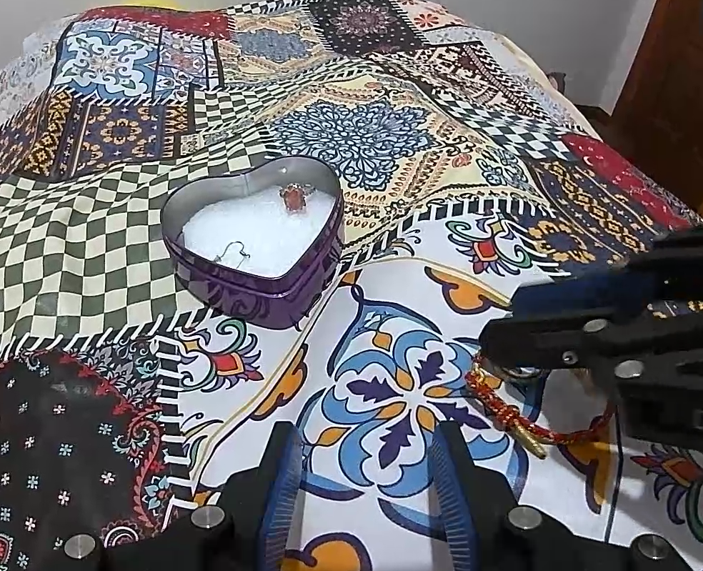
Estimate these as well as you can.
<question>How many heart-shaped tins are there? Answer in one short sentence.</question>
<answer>There is one heart-shaped tin.</answer>
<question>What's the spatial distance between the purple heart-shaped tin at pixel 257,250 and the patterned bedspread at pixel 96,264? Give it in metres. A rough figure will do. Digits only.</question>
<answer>0.11</answer>
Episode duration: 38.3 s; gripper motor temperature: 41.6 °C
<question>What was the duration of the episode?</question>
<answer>38.3 s</answer>
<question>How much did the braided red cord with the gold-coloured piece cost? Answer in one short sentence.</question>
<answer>I can't tell its price from the photo.</answer>
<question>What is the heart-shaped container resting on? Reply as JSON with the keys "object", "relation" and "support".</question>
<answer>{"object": "heart-shaped container", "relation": "on", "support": "patchwork-patterned cloth"}</answer>
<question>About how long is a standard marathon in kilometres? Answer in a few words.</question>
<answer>About 42.2 kilometres</answer>
